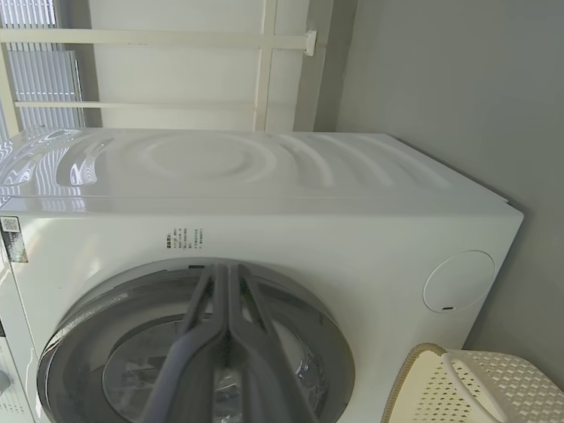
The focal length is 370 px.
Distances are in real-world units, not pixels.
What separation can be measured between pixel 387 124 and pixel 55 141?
693 millimetres

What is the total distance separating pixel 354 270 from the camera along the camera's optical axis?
0.509m

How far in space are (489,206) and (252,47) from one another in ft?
2.500

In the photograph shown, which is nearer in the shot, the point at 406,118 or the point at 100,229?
the point at 100,229

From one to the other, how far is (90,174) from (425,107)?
2.048 ft

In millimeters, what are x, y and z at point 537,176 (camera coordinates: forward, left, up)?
(531, -326, 46)

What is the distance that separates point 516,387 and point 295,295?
0.863 feet

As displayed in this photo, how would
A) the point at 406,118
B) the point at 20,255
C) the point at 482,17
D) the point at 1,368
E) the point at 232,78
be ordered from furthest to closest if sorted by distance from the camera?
the point at 232,78, the point at 406,118, the point at 482,17, the point at 1,368, the point at 20,255

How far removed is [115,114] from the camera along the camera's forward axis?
1.028m

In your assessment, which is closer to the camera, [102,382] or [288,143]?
[102,382]

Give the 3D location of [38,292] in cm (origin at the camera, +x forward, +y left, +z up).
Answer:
(42.8, 31.0, -10.4)

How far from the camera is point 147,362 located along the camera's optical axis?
0.516m

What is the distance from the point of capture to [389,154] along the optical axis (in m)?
0.660

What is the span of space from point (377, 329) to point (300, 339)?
13.0 cm

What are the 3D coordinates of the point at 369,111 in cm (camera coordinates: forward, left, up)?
(95.0, -21.0, 24.1)

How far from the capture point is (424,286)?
0.547m

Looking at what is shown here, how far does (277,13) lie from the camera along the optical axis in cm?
106.5

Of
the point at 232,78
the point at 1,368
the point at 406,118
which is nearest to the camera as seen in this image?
the point at 1,368

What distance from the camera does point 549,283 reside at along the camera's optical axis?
51.8cm

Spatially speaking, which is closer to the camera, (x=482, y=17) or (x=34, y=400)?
(x=34, y=400)

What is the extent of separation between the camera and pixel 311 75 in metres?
1.074

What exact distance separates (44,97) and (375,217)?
0.997 m

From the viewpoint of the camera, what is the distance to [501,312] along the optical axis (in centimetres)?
58.7
